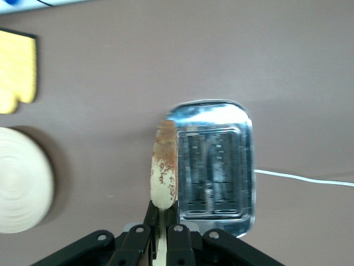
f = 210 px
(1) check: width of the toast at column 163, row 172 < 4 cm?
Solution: yes
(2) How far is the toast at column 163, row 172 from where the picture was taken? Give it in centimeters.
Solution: approximately 14.9 cm
